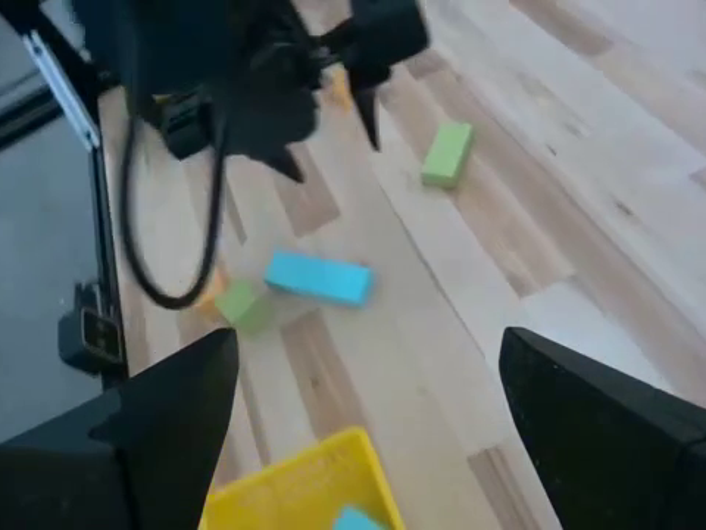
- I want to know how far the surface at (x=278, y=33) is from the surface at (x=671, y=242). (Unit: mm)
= 298
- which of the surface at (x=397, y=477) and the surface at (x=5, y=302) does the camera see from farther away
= surface at (x=5, y=302)
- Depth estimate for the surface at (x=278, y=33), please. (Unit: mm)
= 253
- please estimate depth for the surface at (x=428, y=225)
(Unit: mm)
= 406
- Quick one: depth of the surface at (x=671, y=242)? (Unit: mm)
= 346
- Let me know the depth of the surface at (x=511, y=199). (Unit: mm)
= 398
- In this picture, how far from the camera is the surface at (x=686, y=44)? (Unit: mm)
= 428
